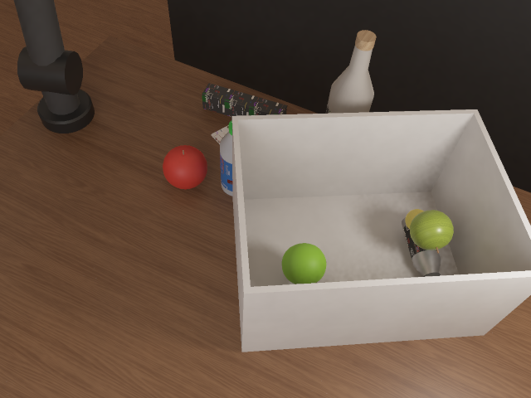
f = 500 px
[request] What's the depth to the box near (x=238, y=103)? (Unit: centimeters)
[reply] 104.5 cm.
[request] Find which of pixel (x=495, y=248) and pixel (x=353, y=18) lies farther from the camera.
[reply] Pixel (x=353, y=18).
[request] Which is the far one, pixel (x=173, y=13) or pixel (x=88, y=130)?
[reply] Pixel (x=173, y=13).
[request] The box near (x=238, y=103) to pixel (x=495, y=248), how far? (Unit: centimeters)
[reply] 56.8 cm.
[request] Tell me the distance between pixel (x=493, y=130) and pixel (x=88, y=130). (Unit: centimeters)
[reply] 96.5 cm.
